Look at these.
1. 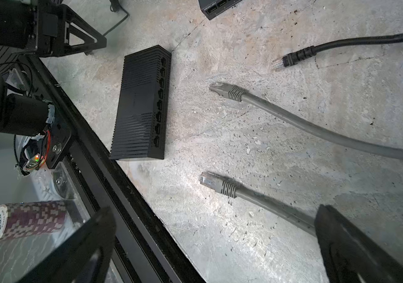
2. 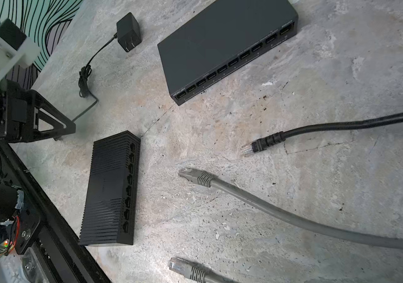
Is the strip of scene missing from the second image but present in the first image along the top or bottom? bottom
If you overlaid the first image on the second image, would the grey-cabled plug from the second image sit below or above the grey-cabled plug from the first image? below
